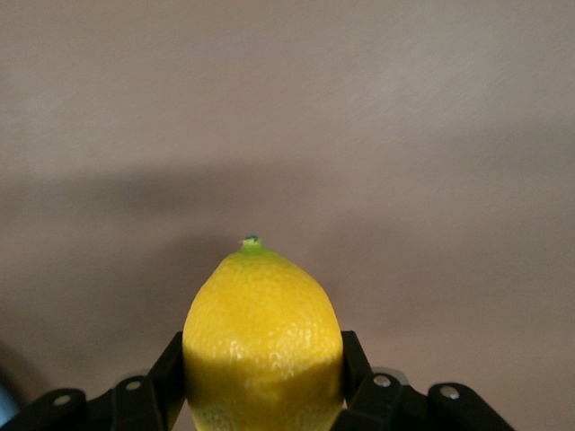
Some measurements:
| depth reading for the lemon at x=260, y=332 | 11.5 centimetres |
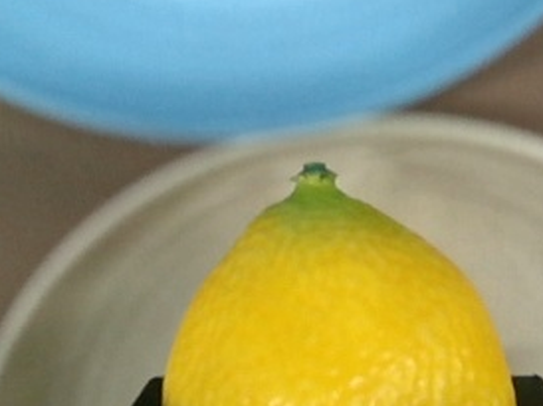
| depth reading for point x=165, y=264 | 19.6 centimetres |
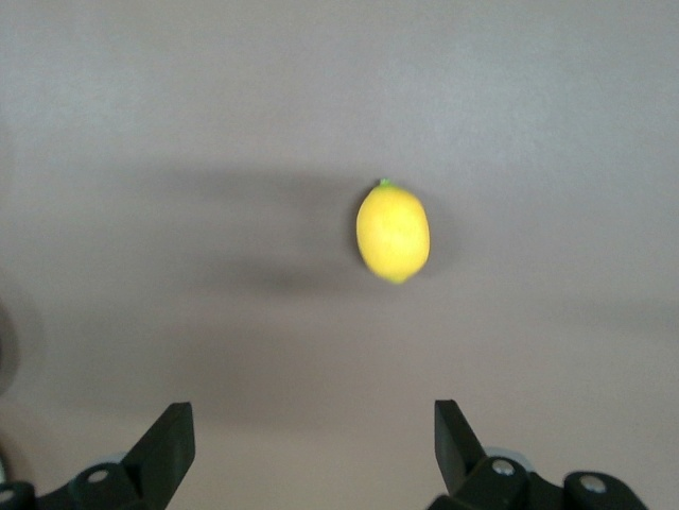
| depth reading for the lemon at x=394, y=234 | 32.1 centimetres |
